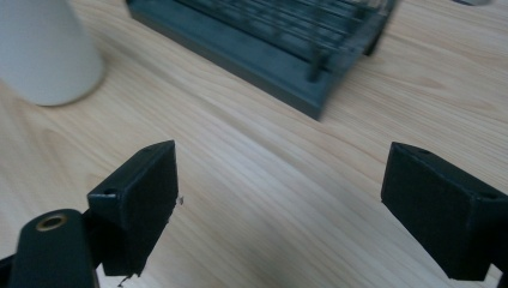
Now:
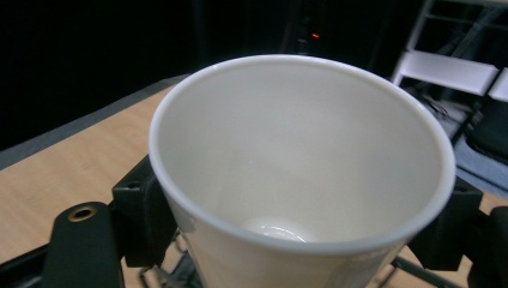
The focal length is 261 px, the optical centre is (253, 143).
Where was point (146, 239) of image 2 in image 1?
on the gripper
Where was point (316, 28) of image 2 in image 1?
out of view
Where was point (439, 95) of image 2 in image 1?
out of view
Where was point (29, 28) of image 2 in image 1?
out of view
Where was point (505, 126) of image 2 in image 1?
out of view
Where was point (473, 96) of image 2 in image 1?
out of view
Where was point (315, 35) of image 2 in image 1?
out of view
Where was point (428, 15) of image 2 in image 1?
out of view
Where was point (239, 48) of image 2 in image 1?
out of view
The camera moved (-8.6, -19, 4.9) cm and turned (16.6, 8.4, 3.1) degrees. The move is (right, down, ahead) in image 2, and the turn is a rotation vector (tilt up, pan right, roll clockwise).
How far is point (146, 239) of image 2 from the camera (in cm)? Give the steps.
Same point in image 1: it moves with the camera, so can't triangulate
Depth ~ 6.9 cm
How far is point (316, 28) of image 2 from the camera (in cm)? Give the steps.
Same point in image 1: out of view, so can't triangulate
Depth ~ 161.9 cm
